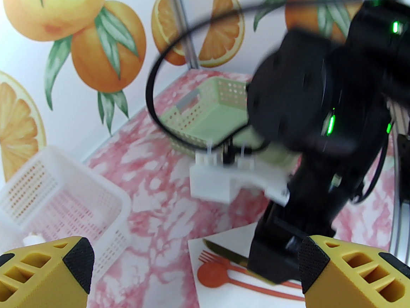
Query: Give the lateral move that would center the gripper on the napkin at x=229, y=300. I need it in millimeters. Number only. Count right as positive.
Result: +58
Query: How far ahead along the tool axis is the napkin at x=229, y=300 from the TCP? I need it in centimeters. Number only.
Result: 7.5
